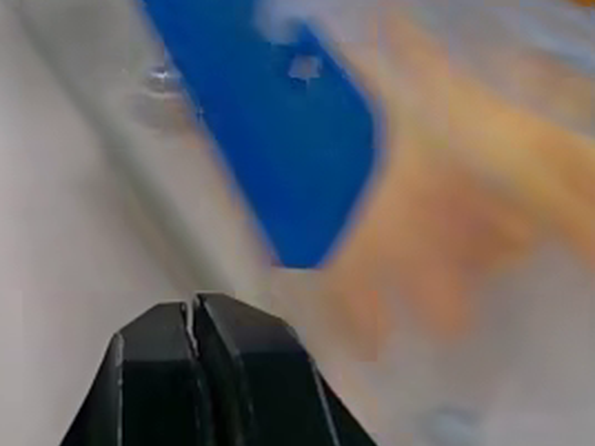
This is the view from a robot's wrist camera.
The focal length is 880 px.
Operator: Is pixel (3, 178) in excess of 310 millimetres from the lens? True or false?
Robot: false
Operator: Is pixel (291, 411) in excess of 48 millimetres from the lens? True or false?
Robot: true
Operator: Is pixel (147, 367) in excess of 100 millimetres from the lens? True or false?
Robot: false
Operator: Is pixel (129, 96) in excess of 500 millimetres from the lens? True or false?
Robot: false
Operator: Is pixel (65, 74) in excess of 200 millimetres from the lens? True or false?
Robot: true
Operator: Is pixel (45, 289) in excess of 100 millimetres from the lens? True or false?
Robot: true
